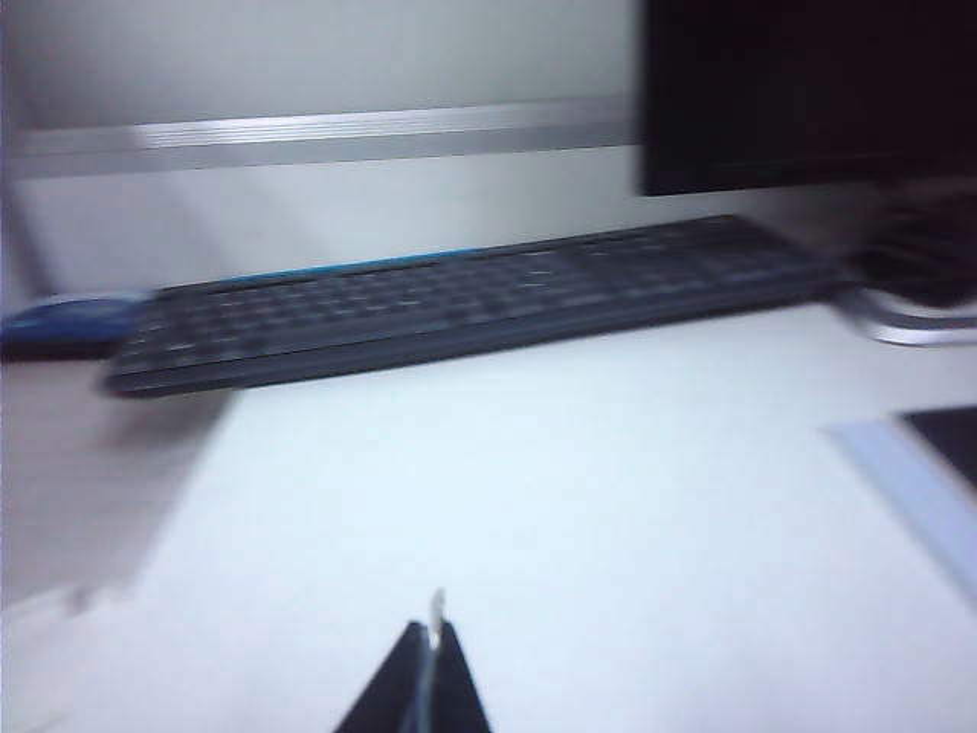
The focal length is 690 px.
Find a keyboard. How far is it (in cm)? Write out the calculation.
Position in the image: (286, 327)
Edges: (119, 348), (819, 258)
Apparent size = sqrt((819 - 119)**2 + (348 - 258)**2) = 706 px
Actual size ~ 42.7 cm
Depth = focal length * actual size / apparent size = 690 * 42.7 / 706 = 41.7 cm
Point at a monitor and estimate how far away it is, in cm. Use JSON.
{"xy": [771, 92], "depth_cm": 38.2}
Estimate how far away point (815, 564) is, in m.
0.252
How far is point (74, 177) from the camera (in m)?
0.557
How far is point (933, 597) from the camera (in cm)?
23.5
